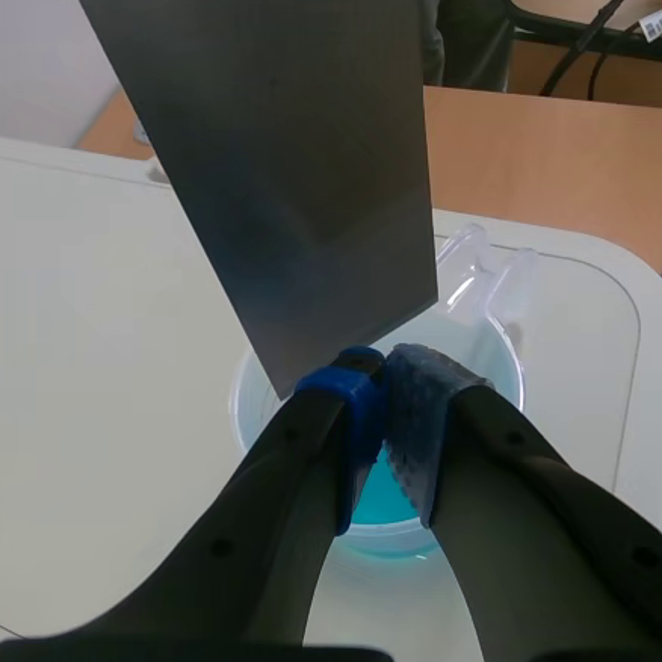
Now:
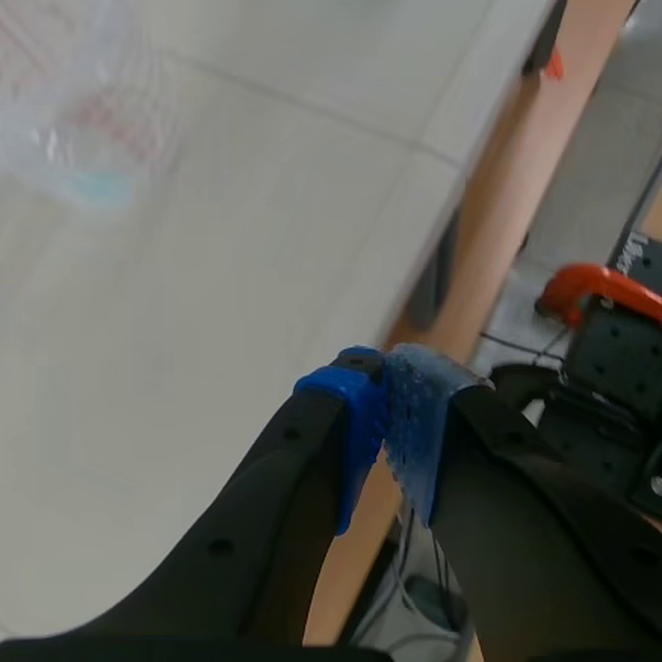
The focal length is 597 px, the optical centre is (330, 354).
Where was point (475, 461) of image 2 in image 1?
on the gripper
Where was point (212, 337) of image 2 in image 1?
out of view
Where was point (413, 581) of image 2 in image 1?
out of view
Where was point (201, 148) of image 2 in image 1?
out of view
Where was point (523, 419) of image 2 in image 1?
on the gripper
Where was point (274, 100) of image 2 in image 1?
out of view
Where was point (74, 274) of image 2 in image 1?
out of view
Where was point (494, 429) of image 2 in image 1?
on the gripper
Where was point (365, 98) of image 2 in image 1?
out of view
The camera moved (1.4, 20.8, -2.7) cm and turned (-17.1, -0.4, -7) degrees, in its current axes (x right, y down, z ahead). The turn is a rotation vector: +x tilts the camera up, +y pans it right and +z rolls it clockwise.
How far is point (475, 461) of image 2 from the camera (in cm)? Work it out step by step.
In image 1: it moves with the camera, so can't triangulate
Depth by eye ≈ 9.2 cm
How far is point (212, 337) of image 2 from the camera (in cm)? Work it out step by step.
In image 1: out of view, so can't triangulate
Depth by eye ≈ 25.0 cm
